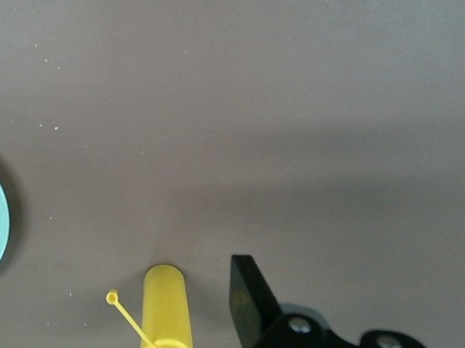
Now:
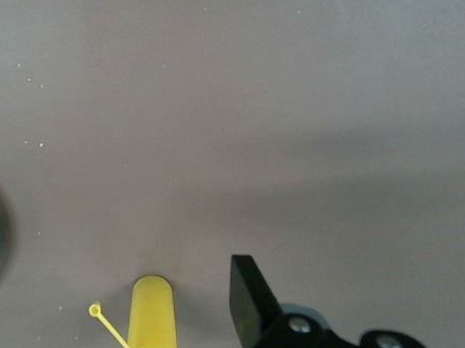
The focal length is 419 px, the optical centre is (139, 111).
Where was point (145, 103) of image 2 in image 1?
[164, 89]
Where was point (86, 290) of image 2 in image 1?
[98, 277]
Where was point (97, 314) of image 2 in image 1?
[114, 301]
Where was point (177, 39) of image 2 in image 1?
[200, 24]
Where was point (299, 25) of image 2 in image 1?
[326, 13]
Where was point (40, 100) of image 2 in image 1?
[56, 82]
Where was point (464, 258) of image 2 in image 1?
out of view
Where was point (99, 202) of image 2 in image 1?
[114, 188]
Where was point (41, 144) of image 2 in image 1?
[56, 128]
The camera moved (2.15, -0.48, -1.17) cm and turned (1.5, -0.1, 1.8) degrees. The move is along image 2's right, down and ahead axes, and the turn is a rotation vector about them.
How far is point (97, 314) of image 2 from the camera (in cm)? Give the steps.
Match in image 1: (114, 301)
Lens distortion: small
With the camera's turn undone = (114, 301) rotated by (-1.5, 0.1, -1.8) degrees = (121, 315)
Disparity in x = 121 - 97 = 24 px
Pixels from centre = 121 - 139 = -18 px
Depth = (focal length * move right - pixels from centre * move ahead) / disparity = (419 * 2.15 - (-18) * (-1.17)) / 24 = (900.85 - 21.06) / 24 = 879.79 / 24 = 36.7 cm
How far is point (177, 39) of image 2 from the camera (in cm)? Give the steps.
Match in image 1: (200, 24)
Lens distortion: small
With the camera's turn undone = (200, 24) rotated by (-1.5, 0.1, -1.8) degrees = (198, 33)
Disparity in x = 198 - 177 = 21 px
Pixels from centre = 198 - 139 = 59 px
Depth = (focal length * move right - pixels from centre * move ahead) / disparity = (419 * 2.15 - 59 * (-1.17)) / 21 = (900.85 - (-69.03)) / 21 = 969.88 / 21 = 46.2 cm
